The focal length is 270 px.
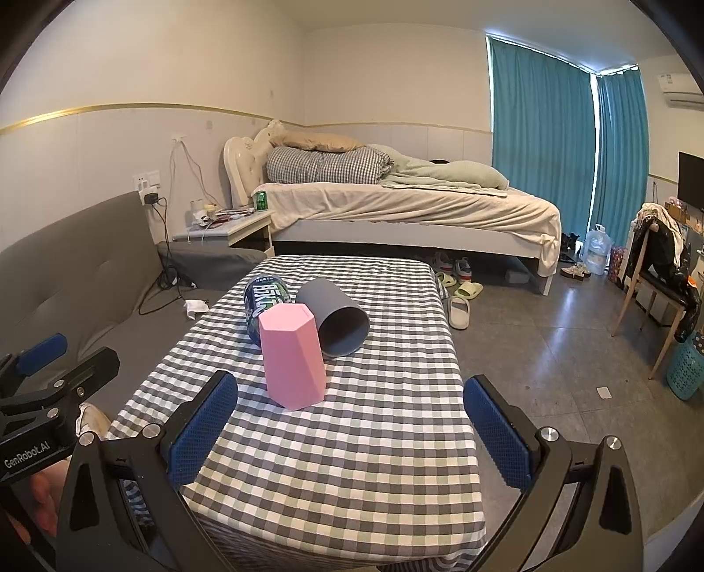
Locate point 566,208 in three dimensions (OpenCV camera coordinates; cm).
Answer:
(261.5, -106.2, 241.3)

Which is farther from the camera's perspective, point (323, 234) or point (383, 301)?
point (323, 234)

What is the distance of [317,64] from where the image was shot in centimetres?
224.5

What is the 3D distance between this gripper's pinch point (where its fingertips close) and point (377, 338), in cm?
24.3

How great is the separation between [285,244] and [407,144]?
5.812 ft

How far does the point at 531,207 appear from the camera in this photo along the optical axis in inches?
50.39

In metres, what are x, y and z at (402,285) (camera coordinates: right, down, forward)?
(0.096, -0.019, 0.512)

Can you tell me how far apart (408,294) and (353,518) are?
1.256 feet

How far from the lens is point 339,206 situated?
1541mm

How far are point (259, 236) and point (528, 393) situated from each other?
1.57 metres

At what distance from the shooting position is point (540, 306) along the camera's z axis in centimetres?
137.7

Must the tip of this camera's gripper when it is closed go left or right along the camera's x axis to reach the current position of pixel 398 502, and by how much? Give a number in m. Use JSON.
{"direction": "right", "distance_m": 0.036}

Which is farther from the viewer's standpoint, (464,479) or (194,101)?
(194,101)

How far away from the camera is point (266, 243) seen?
61.86 inches

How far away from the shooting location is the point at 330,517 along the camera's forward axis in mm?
158

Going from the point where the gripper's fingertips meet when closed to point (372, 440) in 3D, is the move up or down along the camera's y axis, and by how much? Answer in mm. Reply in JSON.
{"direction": "down", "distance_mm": 98}

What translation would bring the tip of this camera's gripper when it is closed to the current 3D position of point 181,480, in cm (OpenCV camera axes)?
(-5.1, 1.8, -7.5)

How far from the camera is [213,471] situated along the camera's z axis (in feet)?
0.60

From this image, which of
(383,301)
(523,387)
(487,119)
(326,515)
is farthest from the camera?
(487,119)

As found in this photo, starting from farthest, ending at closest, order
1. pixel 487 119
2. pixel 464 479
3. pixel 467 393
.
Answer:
1. pixel 487 119
2. pixel 464 479
3. pixel 467 393

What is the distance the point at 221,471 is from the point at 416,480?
17.1 centimetres

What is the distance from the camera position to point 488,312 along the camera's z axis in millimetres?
1344

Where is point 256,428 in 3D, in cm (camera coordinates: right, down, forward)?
(-9.4, 13.2, 23.6)

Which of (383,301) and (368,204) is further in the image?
(368,204)

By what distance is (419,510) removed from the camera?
159 mm

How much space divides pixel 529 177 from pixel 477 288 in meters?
2.01

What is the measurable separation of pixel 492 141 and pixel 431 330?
2.98m
